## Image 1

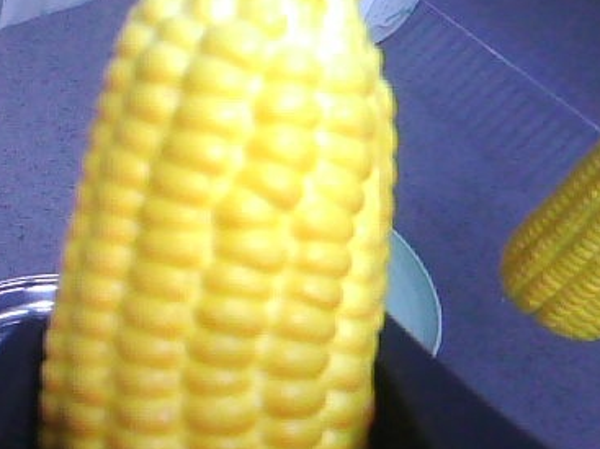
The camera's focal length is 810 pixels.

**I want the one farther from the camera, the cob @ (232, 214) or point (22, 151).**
Point (22, 151), it's more distant.

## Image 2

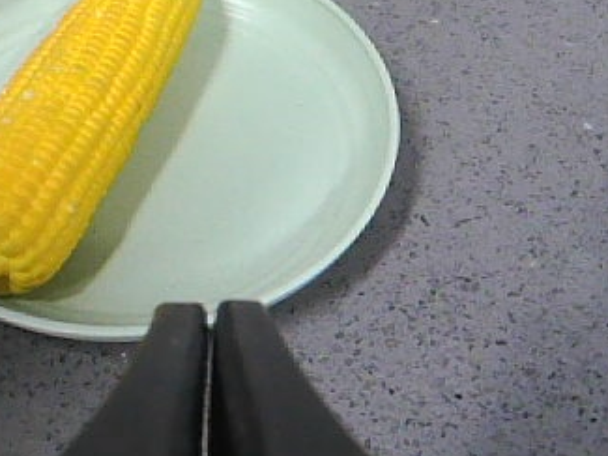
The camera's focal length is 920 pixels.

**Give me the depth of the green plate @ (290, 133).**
About 33.4 centimetres.

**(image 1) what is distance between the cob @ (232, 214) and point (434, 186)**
They're about 75.4 centimetres apart.

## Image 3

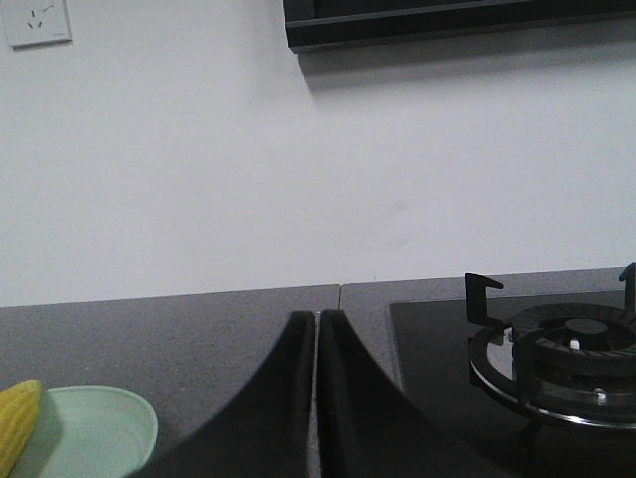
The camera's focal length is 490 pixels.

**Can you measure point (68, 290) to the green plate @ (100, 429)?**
Roughly 42.5 centimetres in a straight line.

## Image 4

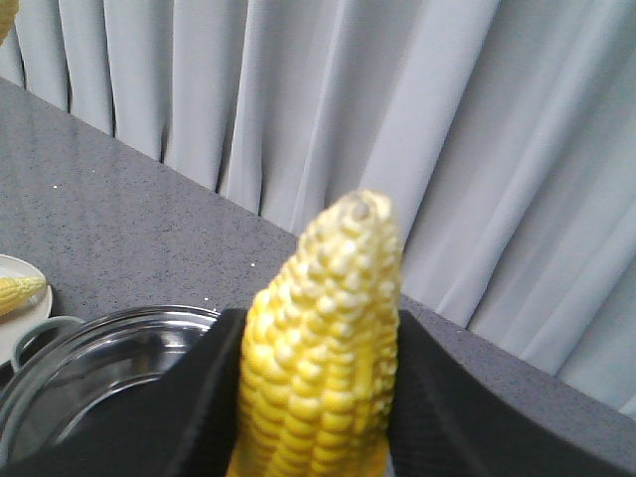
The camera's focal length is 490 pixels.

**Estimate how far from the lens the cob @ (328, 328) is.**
It's 9.2 centimetres away.

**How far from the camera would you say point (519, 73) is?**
54.3 centimetres.

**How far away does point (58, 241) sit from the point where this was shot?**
About 69.2 centimetres from the camera.

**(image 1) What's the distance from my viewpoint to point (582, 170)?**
That's 31.2 centimetres.

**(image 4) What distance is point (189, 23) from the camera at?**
Point (189, 23) sits about 69.1 centimetres away.

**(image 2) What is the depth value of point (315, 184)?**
It's 31.4 centimetres away.

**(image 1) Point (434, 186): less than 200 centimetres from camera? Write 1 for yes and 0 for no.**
1

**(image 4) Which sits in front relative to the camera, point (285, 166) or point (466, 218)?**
It's point (466, 218).

